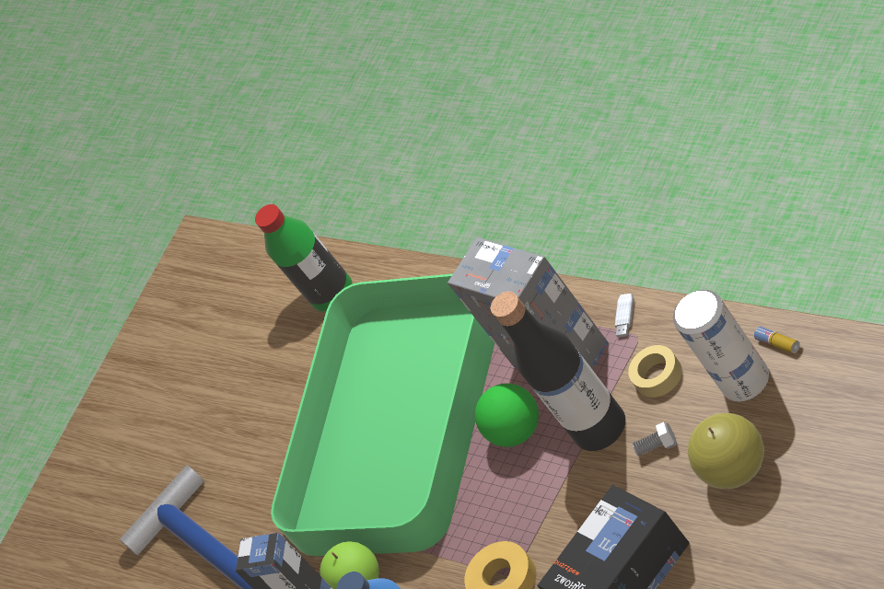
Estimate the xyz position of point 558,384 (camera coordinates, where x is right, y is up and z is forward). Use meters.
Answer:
(0.117, -0.090, 3.096)

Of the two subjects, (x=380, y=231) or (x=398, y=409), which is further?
(x=380, y=231)

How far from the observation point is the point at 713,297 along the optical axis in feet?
10.02

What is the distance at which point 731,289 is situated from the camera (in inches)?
167.69

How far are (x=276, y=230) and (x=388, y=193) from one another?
50.90 inches

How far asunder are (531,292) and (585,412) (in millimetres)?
134

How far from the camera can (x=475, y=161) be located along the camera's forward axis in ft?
15.19

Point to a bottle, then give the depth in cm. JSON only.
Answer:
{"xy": [561, 376], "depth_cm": 309.1}

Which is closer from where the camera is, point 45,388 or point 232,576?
point 232,576

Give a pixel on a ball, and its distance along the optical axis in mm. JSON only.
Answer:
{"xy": [506, 415], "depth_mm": 3190}

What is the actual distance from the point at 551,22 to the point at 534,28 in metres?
0.03

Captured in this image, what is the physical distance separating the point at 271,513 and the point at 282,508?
2.2 centimetres

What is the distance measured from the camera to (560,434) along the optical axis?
3220 millimetres

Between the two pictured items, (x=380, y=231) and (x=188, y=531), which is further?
(x=380, y=231)

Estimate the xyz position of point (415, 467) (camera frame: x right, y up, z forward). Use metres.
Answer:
(-0.028, -0.184, 3.281)

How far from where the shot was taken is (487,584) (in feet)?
10.25

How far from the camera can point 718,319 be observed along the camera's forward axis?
9.976ft

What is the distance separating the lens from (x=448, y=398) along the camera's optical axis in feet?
10.88

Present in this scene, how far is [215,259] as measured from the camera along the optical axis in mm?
3611
